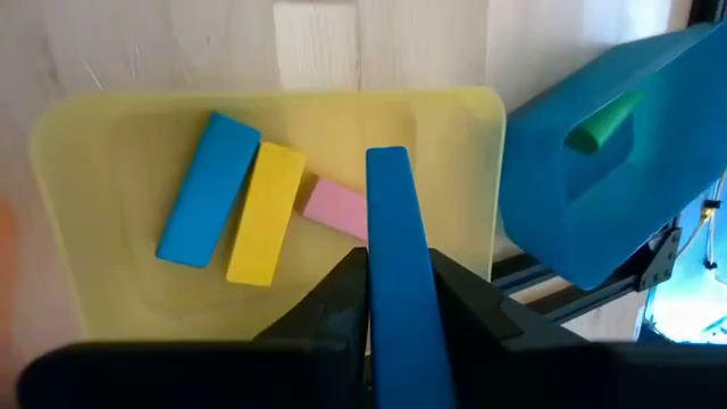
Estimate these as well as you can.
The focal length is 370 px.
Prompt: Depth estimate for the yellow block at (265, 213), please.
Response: 18.9 cm.

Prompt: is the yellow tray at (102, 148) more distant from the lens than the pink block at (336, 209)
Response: Nope.

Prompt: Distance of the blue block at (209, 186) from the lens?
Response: 17.6 cm.

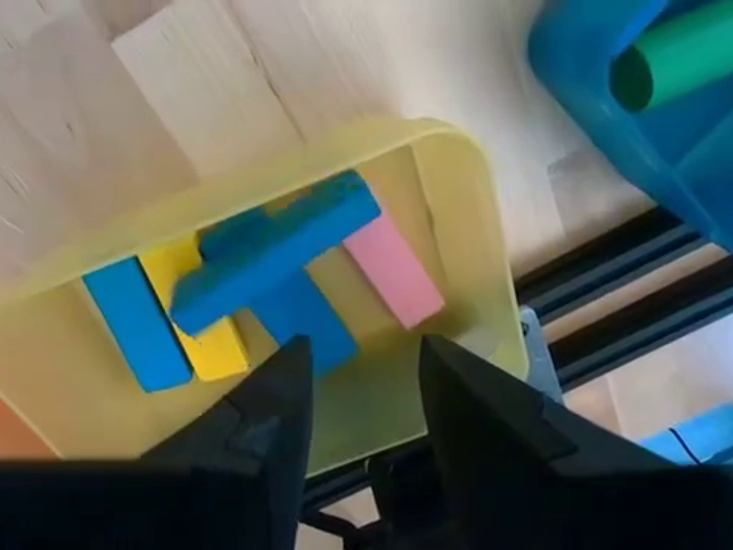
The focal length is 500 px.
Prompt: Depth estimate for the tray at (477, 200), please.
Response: 18.4 cm.

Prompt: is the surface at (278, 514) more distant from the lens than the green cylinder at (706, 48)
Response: Nope.

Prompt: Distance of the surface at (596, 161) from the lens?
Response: 24.8 cm.

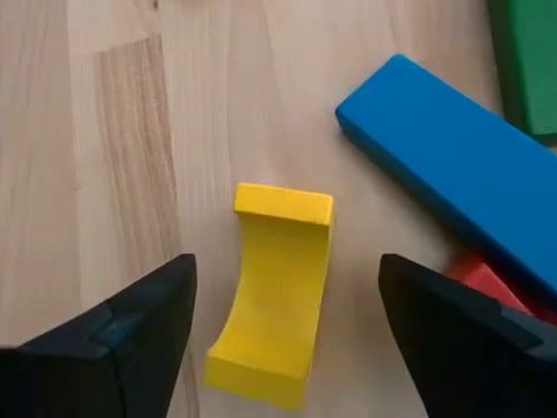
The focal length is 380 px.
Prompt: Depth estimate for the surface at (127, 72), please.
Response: 16.4 cm.

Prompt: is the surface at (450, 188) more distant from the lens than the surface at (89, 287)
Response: Nope.

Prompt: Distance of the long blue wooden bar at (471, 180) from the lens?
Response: 11.0 cm.

